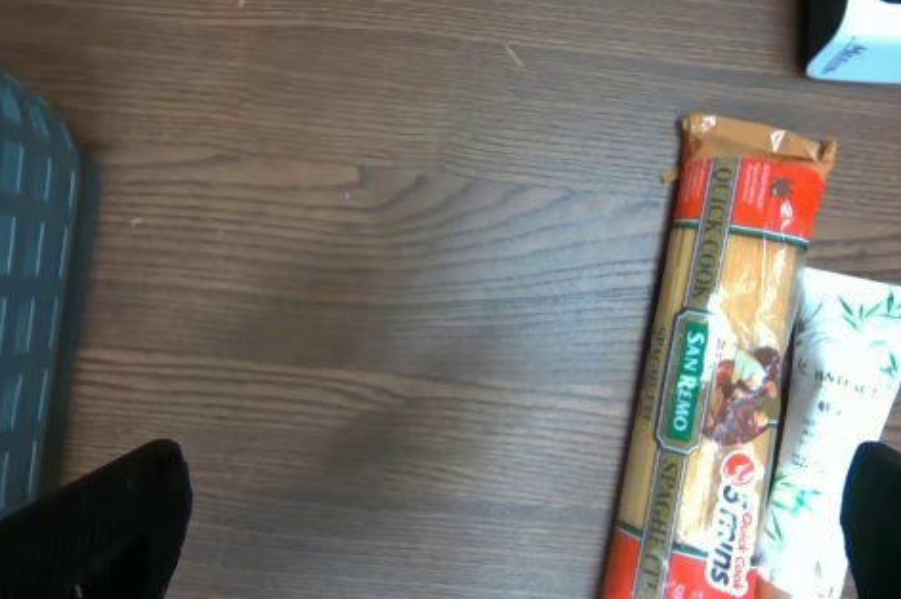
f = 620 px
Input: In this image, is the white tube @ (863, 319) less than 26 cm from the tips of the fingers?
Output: no
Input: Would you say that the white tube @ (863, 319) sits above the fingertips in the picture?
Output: yes
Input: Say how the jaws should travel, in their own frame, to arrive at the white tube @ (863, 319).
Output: right: 20.8 cm / down: 12.0 cm / forward: 23.9 cm
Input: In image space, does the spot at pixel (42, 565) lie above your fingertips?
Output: no
